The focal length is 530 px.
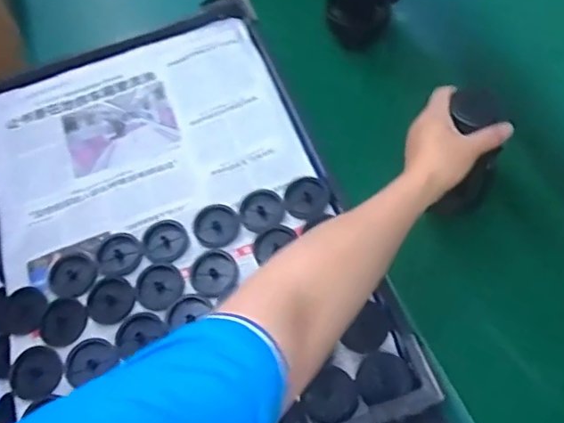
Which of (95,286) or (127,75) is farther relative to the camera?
(127,75)

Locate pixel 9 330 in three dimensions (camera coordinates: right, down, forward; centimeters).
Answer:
(-29.7, 13.1, 58.1)

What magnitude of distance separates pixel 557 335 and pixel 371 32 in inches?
19.87

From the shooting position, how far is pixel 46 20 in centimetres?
104.9

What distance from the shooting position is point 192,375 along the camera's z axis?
25.0 centimetres

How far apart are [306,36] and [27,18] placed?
4.069 ft

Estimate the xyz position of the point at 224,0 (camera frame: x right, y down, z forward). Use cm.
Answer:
(-8.3, -30.9, 78.3)

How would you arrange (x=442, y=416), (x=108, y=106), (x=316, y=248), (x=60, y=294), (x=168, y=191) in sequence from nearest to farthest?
(x=316, y=248) → (x=442, y=416) → (x=60, y=294) → (x=168, y=191) → (x=108, y=106)

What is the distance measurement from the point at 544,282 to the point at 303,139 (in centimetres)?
37.2

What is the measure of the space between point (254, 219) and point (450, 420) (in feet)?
0.988

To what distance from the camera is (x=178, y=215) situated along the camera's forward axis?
64.3 cm

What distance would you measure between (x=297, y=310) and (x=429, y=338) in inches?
16.89

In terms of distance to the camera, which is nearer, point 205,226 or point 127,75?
point 205,226

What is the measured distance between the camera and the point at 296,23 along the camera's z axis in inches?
81.00

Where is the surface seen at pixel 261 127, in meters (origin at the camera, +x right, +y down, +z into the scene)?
(-0.026, -0.108, 0.687)

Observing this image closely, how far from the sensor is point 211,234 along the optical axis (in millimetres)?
612

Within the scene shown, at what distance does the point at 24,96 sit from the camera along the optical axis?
733mm

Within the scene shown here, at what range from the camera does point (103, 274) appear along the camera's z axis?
1.944ft

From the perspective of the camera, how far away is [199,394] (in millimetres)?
242

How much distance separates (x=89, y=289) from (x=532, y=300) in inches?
21.98

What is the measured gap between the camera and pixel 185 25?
2.567 feet

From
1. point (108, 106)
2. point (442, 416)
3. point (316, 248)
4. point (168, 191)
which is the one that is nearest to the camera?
point (316, 248)

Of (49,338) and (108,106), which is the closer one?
(49,338)
